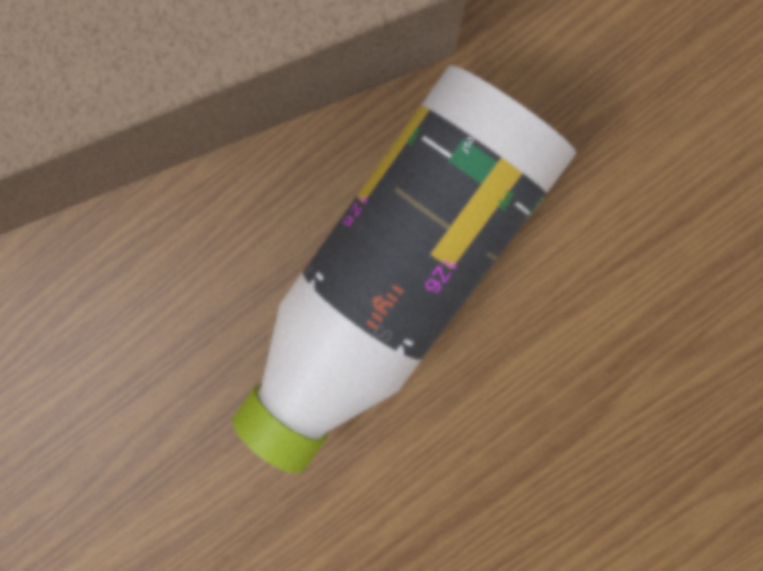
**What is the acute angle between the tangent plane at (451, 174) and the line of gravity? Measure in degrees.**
81°.

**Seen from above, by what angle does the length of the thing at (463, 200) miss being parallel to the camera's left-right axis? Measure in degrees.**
54°.

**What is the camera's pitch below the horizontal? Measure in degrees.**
82°.

